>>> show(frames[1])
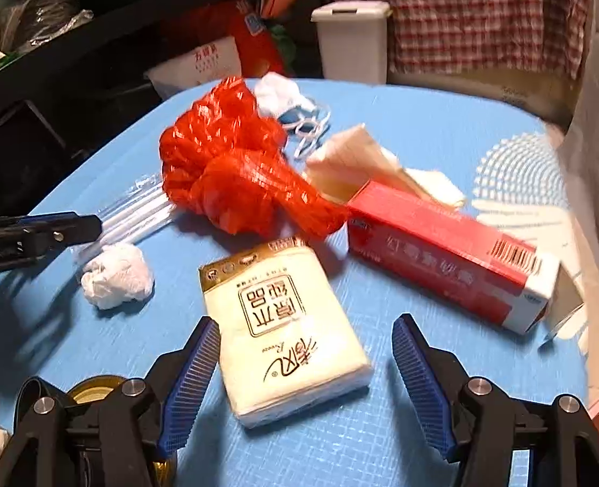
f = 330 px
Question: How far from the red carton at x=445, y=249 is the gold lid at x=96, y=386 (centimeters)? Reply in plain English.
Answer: Around 17.6 centimeters.

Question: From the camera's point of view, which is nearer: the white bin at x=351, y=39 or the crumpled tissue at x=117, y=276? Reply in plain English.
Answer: The closer one is the crumpled tissue.

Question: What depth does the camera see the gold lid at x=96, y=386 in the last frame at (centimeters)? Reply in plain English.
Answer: About 13.0 centimeters.

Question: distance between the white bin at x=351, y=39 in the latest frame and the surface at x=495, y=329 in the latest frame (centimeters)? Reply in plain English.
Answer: About 84.0 centimeters apart.

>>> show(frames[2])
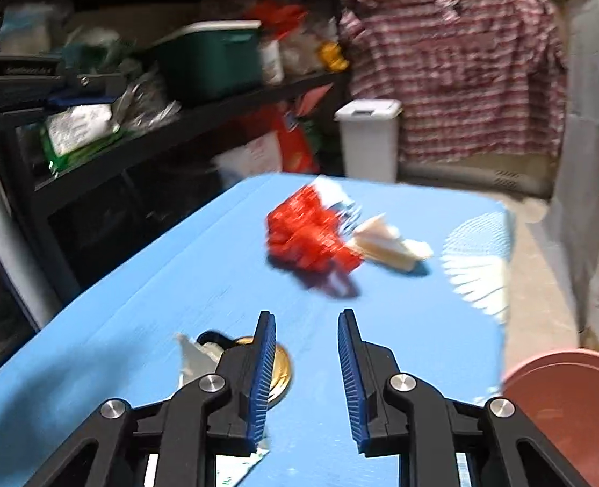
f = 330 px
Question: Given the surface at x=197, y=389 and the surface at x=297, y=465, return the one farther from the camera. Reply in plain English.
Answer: The surface at x=297, y=465 is farther.

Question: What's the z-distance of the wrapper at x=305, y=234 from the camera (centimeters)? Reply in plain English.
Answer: Around 34.3 centimeters.

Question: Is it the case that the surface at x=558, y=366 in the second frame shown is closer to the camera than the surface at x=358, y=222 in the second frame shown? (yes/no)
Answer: Yes.

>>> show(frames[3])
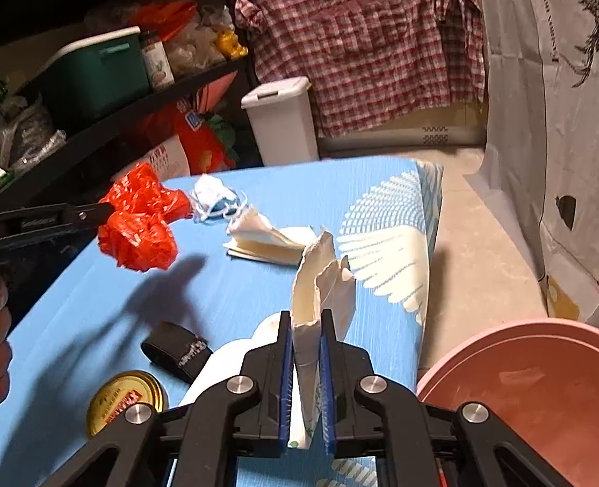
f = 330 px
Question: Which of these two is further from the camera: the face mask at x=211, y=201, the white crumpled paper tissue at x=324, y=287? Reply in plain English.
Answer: The face mask sits farther back.

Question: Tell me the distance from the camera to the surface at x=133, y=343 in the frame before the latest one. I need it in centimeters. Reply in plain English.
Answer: Approximately 29.5 centimeters.

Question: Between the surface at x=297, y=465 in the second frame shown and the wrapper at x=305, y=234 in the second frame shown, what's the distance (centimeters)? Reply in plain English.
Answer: Best guess: 22.4 centimeters.

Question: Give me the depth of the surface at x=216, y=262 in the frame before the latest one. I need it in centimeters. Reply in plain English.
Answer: 40.2 centimeters, roughly.

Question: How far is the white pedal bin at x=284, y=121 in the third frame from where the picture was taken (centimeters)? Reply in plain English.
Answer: It's 97.1 centimeters away.

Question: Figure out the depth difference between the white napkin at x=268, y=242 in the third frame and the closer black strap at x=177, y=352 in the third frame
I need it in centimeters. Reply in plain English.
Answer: Depth difference is 9.7 centimeters.

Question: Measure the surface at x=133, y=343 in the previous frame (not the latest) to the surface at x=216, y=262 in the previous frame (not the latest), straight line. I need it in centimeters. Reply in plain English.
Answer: I'd say 14.8 centimeters.

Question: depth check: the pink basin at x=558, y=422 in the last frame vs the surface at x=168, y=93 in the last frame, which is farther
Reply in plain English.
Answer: That would be the surface at x=168, y=93 in the last frame.

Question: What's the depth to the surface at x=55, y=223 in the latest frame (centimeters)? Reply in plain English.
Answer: The camera is 17.1 centimeters from the surface at x=55, y=223 in the latest frame.

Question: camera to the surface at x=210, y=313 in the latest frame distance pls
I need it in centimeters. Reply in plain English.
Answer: The depth is 27.8 centimeters.

